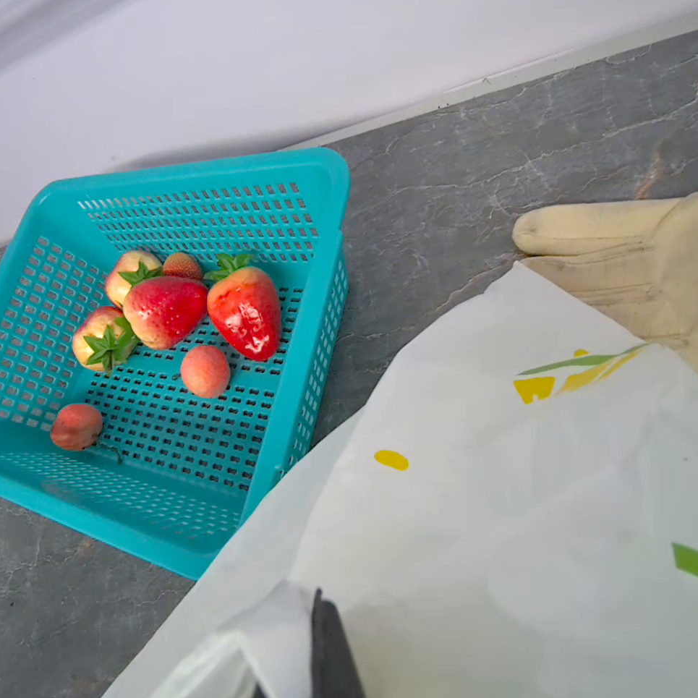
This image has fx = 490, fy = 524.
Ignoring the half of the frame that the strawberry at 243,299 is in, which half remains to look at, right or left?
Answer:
right
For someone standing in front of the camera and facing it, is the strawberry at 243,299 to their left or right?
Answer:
right
